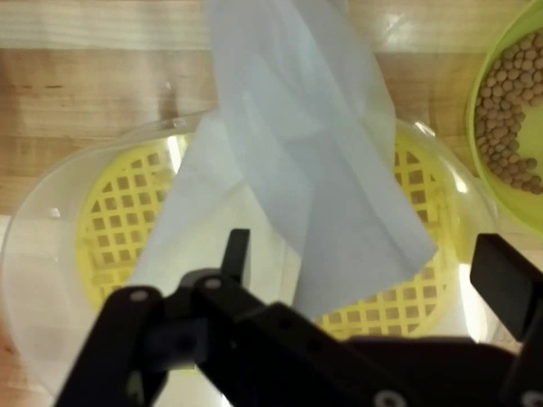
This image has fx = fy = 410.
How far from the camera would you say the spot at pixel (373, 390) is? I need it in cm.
The camera is 7 centimetres from the spot at pixel (373, 390).
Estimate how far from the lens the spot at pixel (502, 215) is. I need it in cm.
I'd say 23 centimetres.
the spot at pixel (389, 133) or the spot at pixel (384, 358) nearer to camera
Should be the spot at pixel (384, 358).
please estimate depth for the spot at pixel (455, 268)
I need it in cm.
The depth is 23 centimetres.
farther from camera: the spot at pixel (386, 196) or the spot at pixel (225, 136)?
the spot at pixel (225, 136)
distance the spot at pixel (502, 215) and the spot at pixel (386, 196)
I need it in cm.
Around 13 centimetres, point to point.
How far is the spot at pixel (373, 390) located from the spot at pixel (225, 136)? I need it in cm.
12 centimetres
